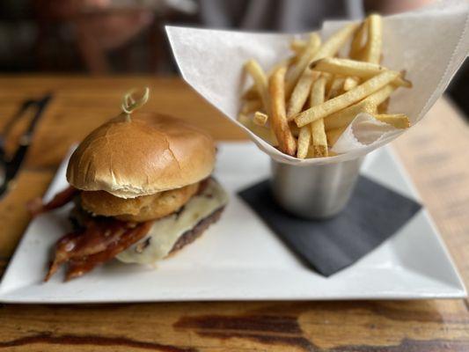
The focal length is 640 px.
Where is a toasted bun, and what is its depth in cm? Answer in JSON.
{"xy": [141, 156], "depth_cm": 45.5}
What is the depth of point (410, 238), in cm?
50.9
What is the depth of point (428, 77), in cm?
50.0
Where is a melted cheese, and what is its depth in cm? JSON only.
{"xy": [175, 226], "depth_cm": 49.0}
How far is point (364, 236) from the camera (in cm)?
51.0
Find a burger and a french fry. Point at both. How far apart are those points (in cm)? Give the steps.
Burger: pixel (135, 193), depth: about 45.1 cm
French fry: pixel (346, 99), depth: about 45.4 cm
Gap across the image: about 16.3 cm
Depth gap = 45.4 - 45.1 = 0.3 cm
Distance = sqrt(gap across the image^2 + depth gap^2) = sqrt(16.3^2 + 0.3^2) = 16.3 cm
